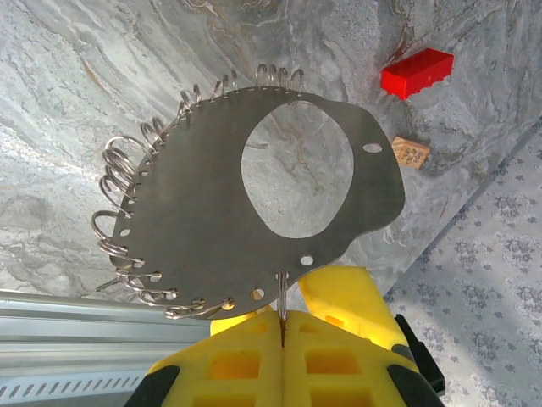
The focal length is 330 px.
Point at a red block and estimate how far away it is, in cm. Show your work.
Position in the image: (417, 72)
Opposite edges: (385, 88), (451, 55)
Size in pixels = √((451 − 385)² + (88 − 55)²) = 74 px
Real size ≈ 6.9 cm
Distance from the camera = focal length × real size / size in pixels = 330 × 6.9 / 74 = 30.8 cm
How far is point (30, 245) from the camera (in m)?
0.243
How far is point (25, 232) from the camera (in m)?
0.236
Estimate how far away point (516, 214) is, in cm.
61.8
